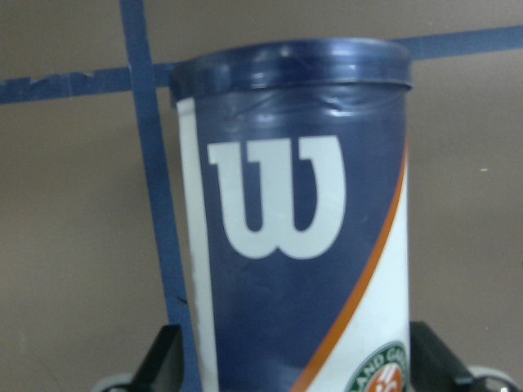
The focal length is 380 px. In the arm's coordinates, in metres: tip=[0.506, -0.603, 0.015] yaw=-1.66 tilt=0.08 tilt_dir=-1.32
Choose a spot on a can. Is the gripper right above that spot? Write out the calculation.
Can: at (294, 205)
Spot straight below the gripper: (285, 316)
Gap right in the picture ≈ -0.006 m (measured parallel to the ground, though from here the point appears right of the landing spot)
Gap up in the picture ≈ 0.061 m
Picture right, in the arm's axes = (cos(yaw), sin(yaw)) = (cos(-1.66), sin(-1.66)) = (-0.089, -0.996)
Picture up, in the arm's axes = (-sin(yaw), cos(yaw)) = (0.996, -0.089)
Move = gap right * picture right + gap up * picture up = -0.006 * (-0.089, -0.996) + 0.061 * (0.996, -0.089) = (0.061, 0.001) m
Target = tip + move = (0.506, -0.603) + (0.061, 0.001) = (0.567, -0.602) m
Distance to move = sqrt(0.061^2 + 0.001^2) = 0.061 m
Lined up (within 0.02 m)? 0.061 >= 0.02, so no
